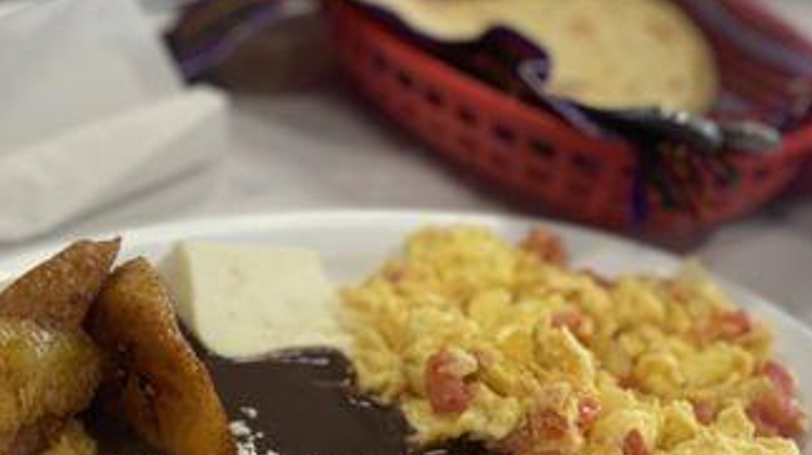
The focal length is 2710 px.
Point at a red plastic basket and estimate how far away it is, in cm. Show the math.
Position in the image: (546, 139)
Opposite edges: (350, 79), (768, 199)
Apparent size = sqrt((768 - 350)^2 + (199 - 79)^2) = 435 px
Actual size: about 14.9 cm
Depth = focal length * actual size / apparent size = 2710 * 14.9 / 435 = 92.8 cm
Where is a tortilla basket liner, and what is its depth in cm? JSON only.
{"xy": [506, 66], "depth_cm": 91.8}
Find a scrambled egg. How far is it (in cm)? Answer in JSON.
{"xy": [589, 383], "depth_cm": 77.1}
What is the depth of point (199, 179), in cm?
94.0
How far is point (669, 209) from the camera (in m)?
0.896
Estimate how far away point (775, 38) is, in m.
0.995
